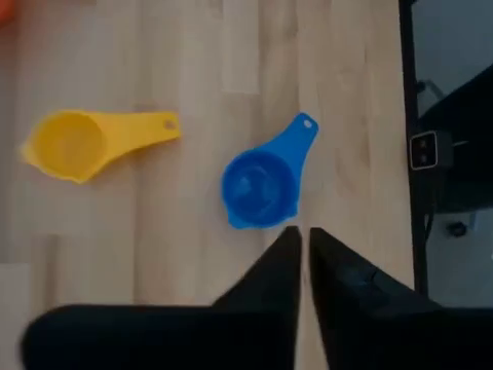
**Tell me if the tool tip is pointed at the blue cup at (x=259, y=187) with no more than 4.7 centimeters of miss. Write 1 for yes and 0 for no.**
0

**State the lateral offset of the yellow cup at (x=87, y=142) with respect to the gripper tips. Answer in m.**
Left: 0.203 meters.

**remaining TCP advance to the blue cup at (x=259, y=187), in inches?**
10.1 inches.

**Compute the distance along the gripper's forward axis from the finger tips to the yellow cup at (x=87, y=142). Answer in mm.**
230 millimeters.

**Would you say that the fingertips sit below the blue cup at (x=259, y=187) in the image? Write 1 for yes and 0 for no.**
1.

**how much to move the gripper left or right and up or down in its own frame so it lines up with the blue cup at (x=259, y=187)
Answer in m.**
Left: 0.034 meters, then down: 0.072 meters.

